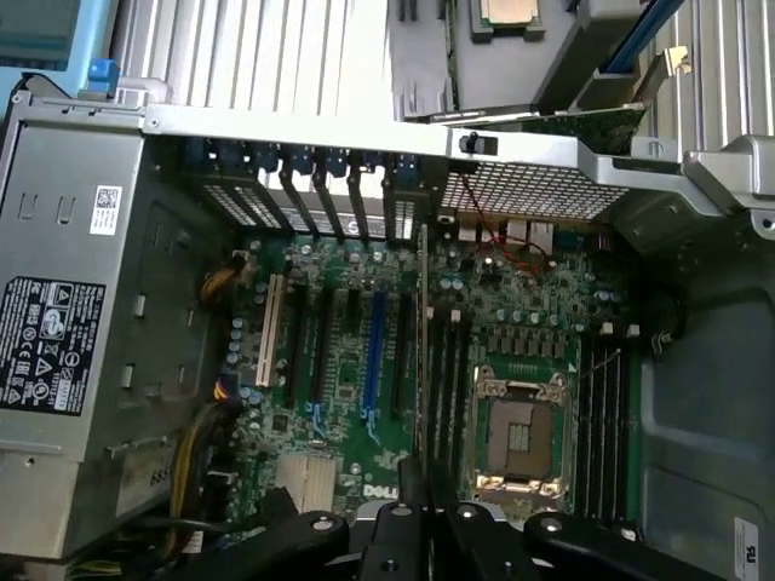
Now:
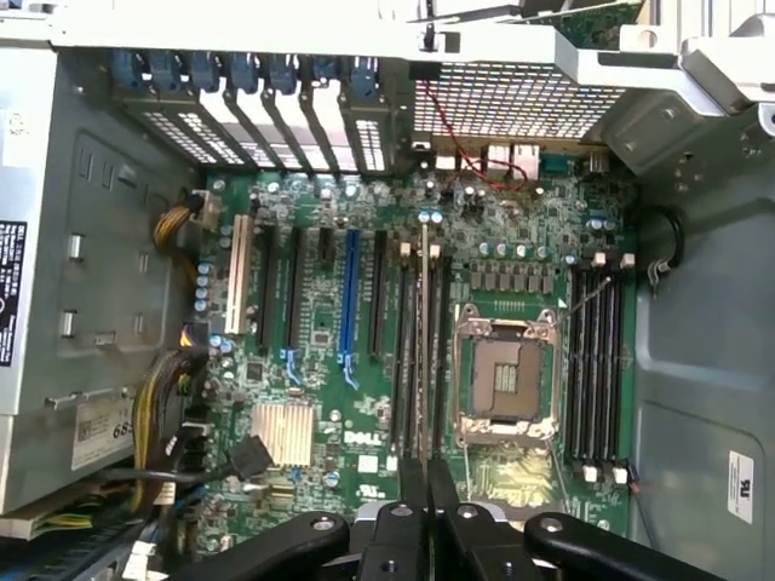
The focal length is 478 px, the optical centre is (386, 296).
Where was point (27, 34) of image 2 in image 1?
[121, 122]
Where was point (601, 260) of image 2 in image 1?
[608, 330]
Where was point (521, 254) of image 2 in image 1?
[534, 321]
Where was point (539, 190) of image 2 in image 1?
[552, 263]
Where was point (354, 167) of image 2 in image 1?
[382, 235]
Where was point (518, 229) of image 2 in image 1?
[532, 297]
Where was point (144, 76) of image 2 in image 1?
[211, 155]
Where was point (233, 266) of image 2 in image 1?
[266, 323]
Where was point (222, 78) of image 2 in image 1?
[279, 160]
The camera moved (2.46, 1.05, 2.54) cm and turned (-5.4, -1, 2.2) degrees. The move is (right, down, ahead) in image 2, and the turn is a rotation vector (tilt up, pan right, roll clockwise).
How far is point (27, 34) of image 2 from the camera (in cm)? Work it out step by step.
Match in image 1: (121, 122)
Lens distortion: small
Without the rotation = (121, 122) rotated by (5.4, 1, -2.2) degrees = (114, 82)
Disparity in x = 114 - 27 = 87 px
Pixels from centre = 114 - 386 = -272 px
Depth = (focal length * move right - pixels from centre * move ahead) / disparity = (478 * 2.46 - (-272) * 2.54) / 87 = (1175.88 - (-690.88)) / 87 = 1866.76 / 87 = 21.5 cm
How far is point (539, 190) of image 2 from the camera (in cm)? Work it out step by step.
Match in image 1: (552, 263)
Lens distortion: small
Without the rotation = (552, 263) rotated by (5.4, 1, -2.2) degrees = (561, 210)
Disparity in x = 561 - 539 = 22 px
Pixels from centre = 561 - 386 = 175 px
Depth = (focal length * move right - pixels from centre * move ahead) / disparity = (478 * 2.46 - 175 * 2.54) / 22 = (1175.88 - 444.5) / 22 = 731.38 / 22 = 33.2 cm
